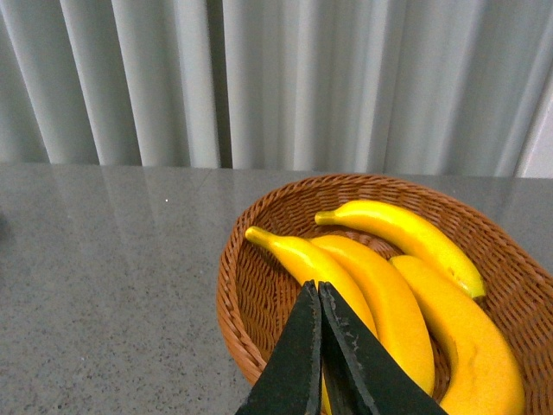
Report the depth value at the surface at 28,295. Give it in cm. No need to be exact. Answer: Around 34 cm
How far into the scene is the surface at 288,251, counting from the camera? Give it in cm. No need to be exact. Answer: Around 31 cm
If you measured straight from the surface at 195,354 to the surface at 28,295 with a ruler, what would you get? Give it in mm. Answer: Around 193 mm
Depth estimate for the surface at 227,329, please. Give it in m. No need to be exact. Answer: Around 0.22 m
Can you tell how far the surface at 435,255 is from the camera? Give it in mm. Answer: Around 330 mm
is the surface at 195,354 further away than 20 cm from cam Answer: Yes
